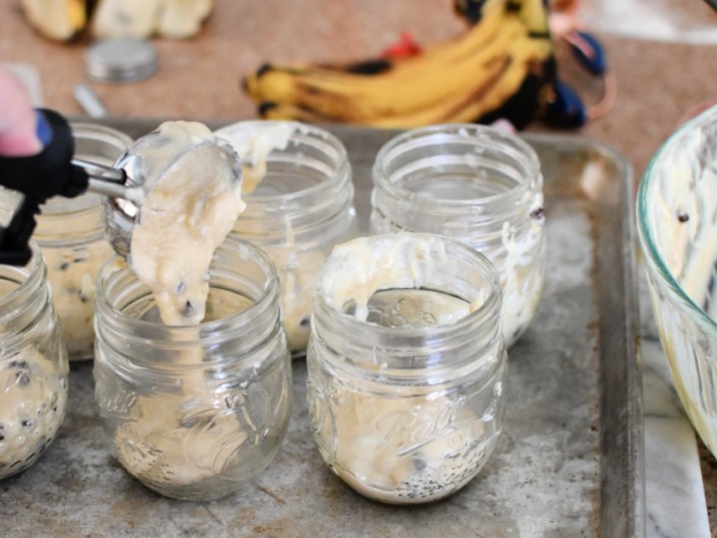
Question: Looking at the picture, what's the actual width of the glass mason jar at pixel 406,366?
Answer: I'd estimate 7.4 cm.

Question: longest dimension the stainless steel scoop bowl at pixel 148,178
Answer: It's about 5.1 cm long.

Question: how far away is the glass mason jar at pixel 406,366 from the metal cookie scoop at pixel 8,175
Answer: Roughly 16.2 cm in a straight line.

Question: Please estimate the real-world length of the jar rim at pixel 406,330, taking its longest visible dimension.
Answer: I'd guess 7.0 cm.

